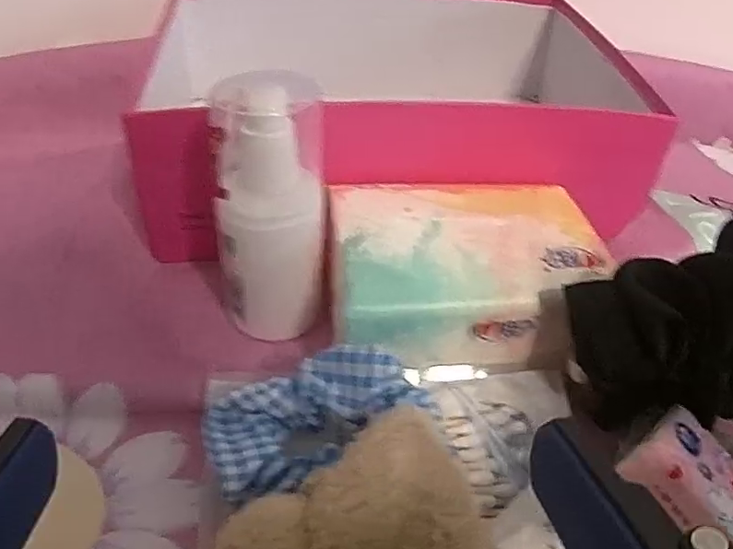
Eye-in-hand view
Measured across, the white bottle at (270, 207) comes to 4.4cm.
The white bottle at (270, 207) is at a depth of 21.7cm.
